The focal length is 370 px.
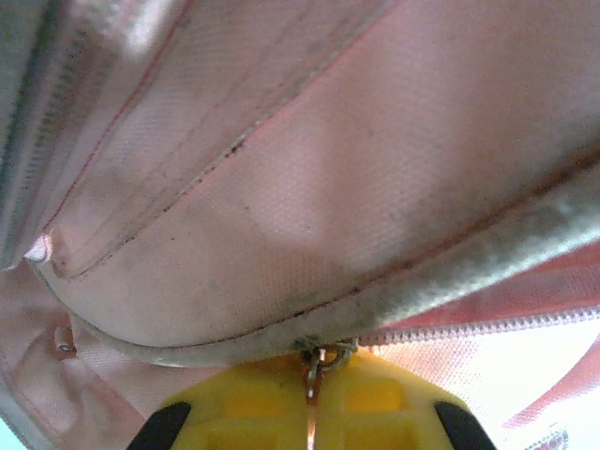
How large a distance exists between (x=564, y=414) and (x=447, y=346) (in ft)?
0.23

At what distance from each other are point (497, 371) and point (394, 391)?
0.06 meters

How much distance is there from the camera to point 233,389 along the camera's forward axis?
70 mm

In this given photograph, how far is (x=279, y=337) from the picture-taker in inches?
2.95

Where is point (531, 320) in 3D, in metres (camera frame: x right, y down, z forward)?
(0.055, 0.022, 0.087)

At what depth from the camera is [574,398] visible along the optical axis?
0.418 feet

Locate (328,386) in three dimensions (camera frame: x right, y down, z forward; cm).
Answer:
(0.6, 3.0, 6.9)

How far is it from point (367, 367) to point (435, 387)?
0.01 meters

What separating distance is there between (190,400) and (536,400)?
121 millimetres

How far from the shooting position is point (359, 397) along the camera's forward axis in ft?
0.23

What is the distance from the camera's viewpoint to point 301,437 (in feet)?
0.18

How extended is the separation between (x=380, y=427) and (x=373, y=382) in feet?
0.04

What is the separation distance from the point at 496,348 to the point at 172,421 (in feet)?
0.30

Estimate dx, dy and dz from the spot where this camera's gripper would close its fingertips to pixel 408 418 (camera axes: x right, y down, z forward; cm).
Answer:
(1.6, -0.3, -3.4)

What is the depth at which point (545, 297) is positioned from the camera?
0.288 ft

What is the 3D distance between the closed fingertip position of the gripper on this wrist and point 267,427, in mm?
36

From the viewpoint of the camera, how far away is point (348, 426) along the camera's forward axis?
5.8cm

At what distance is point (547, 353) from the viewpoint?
113 millimetres

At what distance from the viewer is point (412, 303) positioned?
0.06 meters

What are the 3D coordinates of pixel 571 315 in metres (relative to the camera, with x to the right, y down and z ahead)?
(0.064, 0.021, 0.086)
